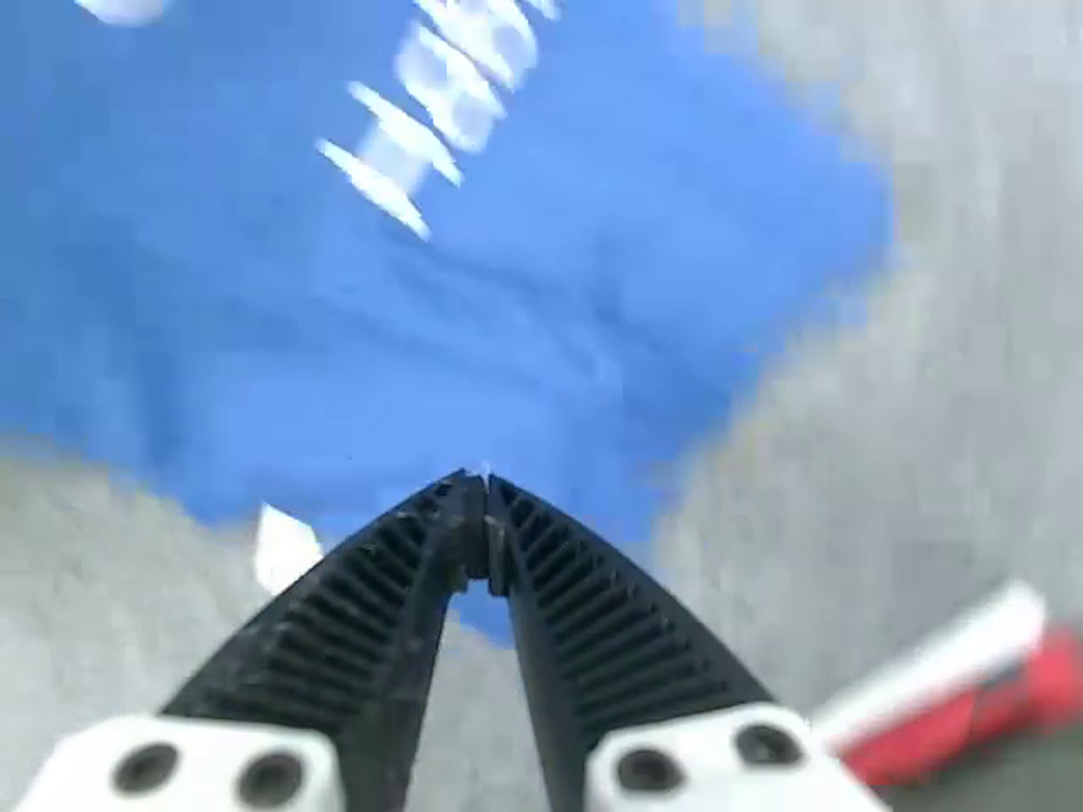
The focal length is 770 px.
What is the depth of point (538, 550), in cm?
11.5
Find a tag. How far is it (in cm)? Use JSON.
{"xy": [285, 545], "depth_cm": 22.4}
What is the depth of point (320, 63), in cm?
18.0
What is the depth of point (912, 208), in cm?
19.9
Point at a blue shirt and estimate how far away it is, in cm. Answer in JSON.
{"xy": [340, 288], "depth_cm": 19.9}
